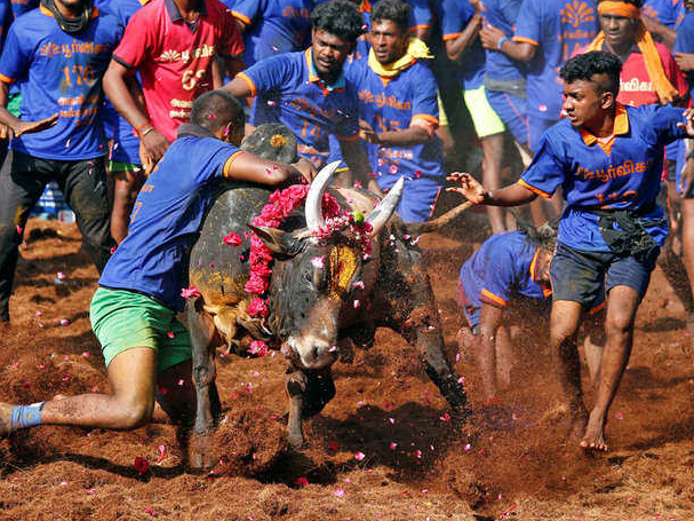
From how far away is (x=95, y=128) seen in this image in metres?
16.0

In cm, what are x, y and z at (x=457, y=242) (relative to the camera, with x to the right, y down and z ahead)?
(130, -21, 2236)

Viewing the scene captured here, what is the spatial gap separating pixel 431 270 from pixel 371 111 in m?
1.92

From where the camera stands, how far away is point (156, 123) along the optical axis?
16.2 metres

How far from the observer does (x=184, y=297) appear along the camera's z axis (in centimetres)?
1137

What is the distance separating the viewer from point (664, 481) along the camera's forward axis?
1174cm

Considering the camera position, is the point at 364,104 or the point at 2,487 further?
the point at 364,104

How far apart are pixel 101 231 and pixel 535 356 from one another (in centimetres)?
373

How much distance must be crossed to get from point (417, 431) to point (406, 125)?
543 centimetres

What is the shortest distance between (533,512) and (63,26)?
21.9 feet

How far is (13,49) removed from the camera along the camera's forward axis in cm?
1548

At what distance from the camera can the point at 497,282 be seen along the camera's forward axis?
14683 mm

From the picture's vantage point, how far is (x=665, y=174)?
64.1 feet

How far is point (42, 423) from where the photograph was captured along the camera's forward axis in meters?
10.6

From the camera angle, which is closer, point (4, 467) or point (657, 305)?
point (4, 467)

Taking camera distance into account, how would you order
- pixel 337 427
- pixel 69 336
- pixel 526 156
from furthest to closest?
1. pixel 526 156
2. pixel 69 336
3. pixel 337 427

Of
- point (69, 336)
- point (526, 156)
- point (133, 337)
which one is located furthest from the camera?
point (526, 156)

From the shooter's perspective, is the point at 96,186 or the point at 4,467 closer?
the point at 4,467

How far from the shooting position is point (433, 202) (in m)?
19.0

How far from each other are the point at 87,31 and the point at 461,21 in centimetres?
633

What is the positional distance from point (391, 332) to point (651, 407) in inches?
120

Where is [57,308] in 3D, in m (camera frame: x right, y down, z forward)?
(-2.72, 0.45, 17.93)

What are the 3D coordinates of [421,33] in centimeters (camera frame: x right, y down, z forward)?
(79, -240, 2025)
